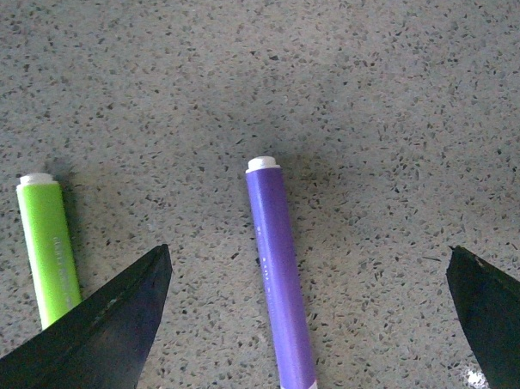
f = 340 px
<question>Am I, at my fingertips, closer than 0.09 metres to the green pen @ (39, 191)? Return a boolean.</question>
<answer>false</answer>
